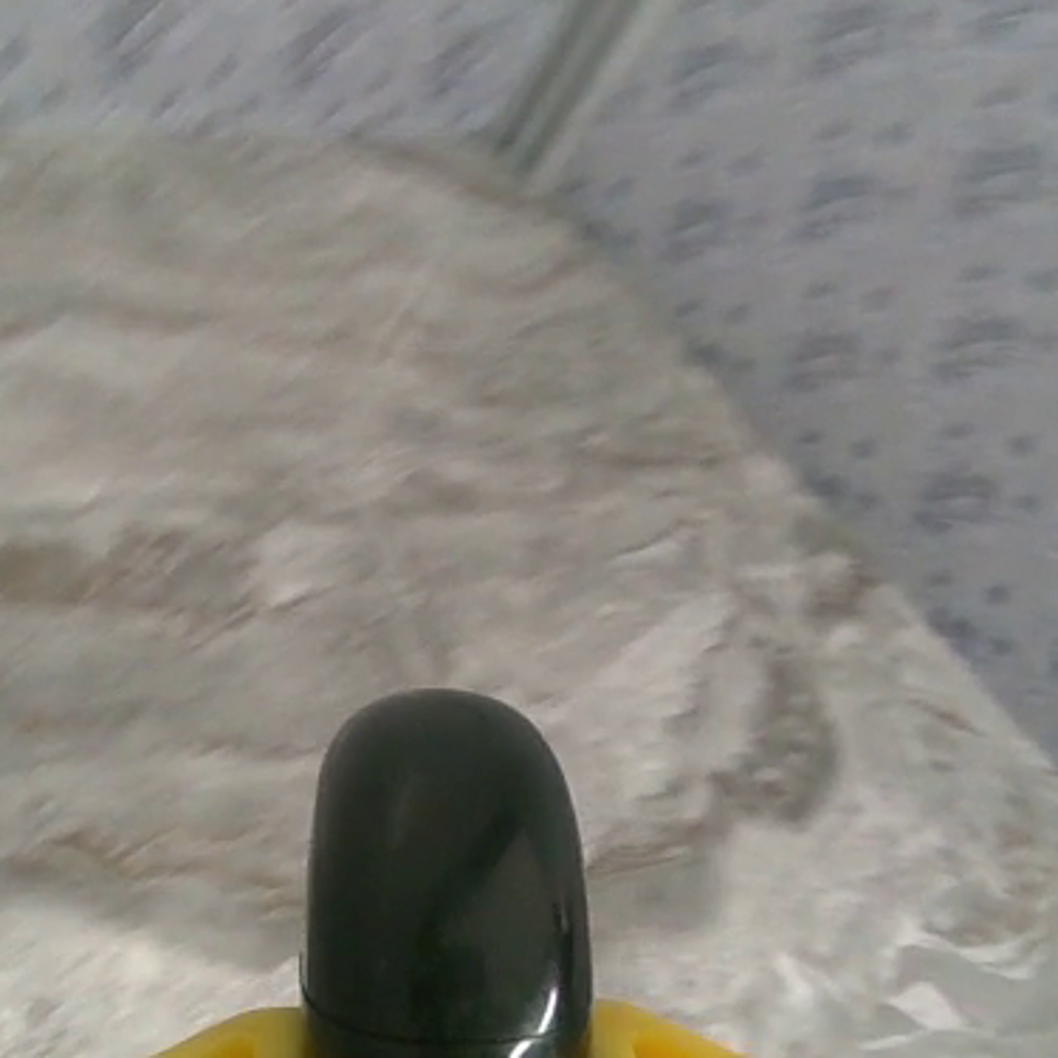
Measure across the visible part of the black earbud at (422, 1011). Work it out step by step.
Physical size ≈ 1.8 cm
Edge pixels: (306, 1011), (588, 1011)
Apparent size = 588 − 306 = 282 px
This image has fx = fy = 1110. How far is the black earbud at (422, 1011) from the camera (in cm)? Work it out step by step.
Distance from the camera = focal length × physical size ÷ apparent size = 1110 × 1.8 ÷ 282 = 7.1 cm
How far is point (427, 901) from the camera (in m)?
0.071
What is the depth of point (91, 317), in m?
0.417
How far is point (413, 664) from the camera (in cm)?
39.4
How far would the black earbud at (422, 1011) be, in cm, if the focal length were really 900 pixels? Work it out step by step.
Distance from the camera = focal length × physical size ÷ apparent size = 900 × 1.8 ÷ 282 = 5.7 cm
